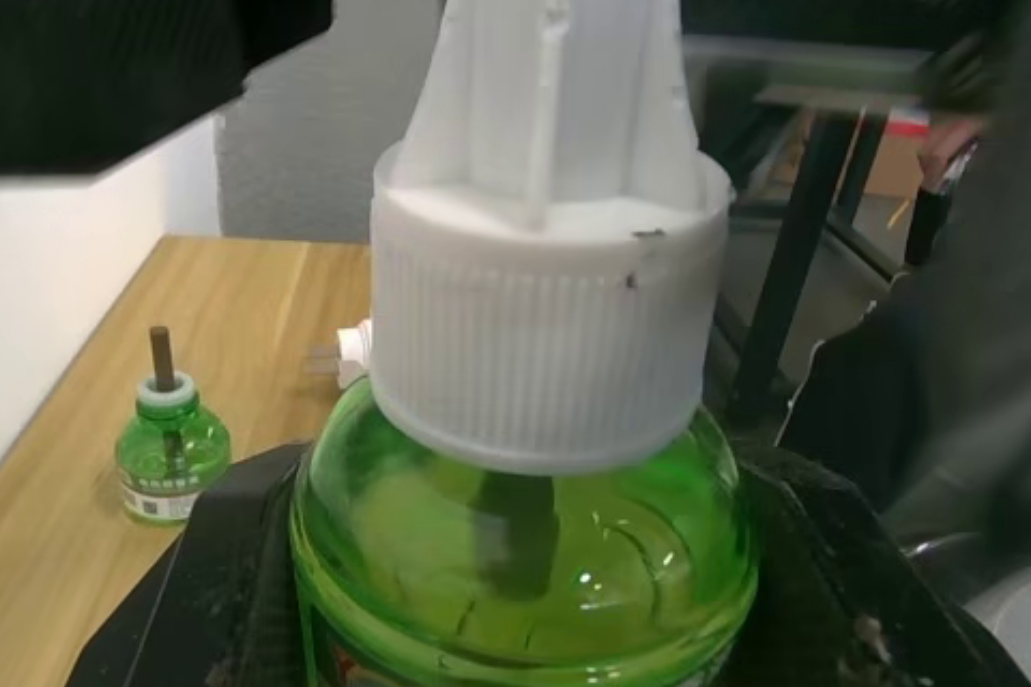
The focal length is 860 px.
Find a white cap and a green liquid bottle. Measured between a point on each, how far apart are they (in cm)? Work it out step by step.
White cap: at (548, 224), depth ≈ 5.5 cm
Green liquid bottle: at (619, 600), depth ≈ 6.4 cm
Gap in the image plane ≈ 2.7 cm
Depth gap = 6.4 - 5.5 = 0.9 cm
Total distance = √(gap in the image plane² + depth gap²) = √(2.7² + 0.9²) = 2.8 cm
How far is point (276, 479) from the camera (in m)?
0.079
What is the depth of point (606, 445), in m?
0.061
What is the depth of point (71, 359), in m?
0.438
